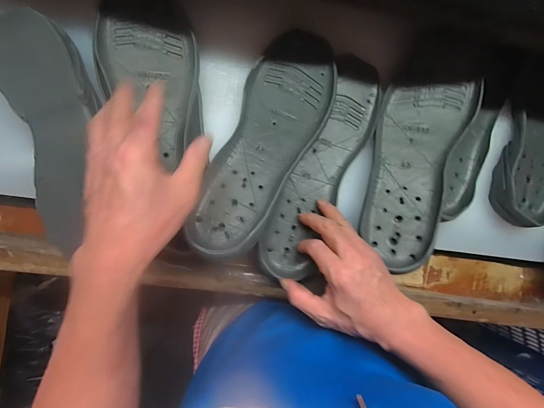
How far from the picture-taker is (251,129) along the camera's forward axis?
34.1 centimetres

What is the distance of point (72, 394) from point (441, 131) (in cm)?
47.2

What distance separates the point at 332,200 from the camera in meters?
0.373

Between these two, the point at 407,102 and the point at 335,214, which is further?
the point at 407,102

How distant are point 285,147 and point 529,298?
47.6 cm

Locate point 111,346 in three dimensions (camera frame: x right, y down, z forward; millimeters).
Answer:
(-126, 112, 219)

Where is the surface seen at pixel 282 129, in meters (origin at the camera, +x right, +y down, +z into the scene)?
(0.013, -0.092, 0.344)

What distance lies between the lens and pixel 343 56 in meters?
0.368

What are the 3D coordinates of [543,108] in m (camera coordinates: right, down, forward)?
(0.409, -0.145, 0.432)

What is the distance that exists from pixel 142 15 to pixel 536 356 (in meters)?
1.661

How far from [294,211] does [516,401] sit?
0.301m

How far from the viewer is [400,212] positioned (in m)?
0.366

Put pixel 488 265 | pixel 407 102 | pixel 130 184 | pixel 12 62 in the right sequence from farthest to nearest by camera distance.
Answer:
pixel 488 265, pixel 407 102, pixel 12 62, pixel 130 184

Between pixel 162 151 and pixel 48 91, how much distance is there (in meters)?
0.150

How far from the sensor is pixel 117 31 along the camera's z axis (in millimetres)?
319

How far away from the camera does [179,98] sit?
1.070ft

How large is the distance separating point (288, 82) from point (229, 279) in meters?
0.272

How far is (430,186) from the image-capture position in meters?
0.356

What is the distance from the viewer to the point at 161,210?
8.33 inches

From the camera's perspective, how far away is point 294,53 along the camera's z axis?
1.189 ft

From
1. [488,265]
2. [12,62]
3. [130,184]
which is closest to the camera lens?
[130,184]

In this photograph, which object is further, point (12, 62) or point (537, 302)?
point (537, 302)
